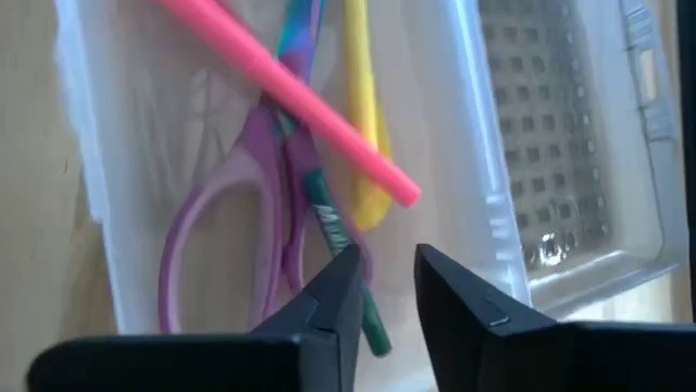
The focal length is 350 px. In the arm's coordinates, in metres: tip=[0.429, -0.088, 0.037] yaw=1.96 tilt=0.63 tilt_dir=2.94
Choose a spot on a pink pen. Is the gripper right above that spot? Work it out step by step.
Pink pen: at (225, 34)
Going straight down, the gripper lands at: (342, 255)
Error right in the image ≈ -0.051 m
Error up in the image ≈ 0.075 m
Image right, in the arm's axes = (cos(yaw), sin(yaw)) = (cos(1.96), sin(1.96)) = (-0.379, 0.925)
Image up, in the arm's axes = (-sin(yaw), cos(yaw)) = (-0.925, -0.379)
Move = error right * image right + error up * image up = -0.051 * (-0.379, 0.925) + 0.075 * (-0.925, -0.379) = (-0.050, -0.076) m
Goal = tip + move = (0.429, -0.088) + (-0.050, -0.076) = (0.379, -0.164) m
Distance to move = sqrt((-0.050)^2 + (-0.076)^2) = 0.091 m
Lined up (within 0.02 m)? 0.091 >= 0.02, so no
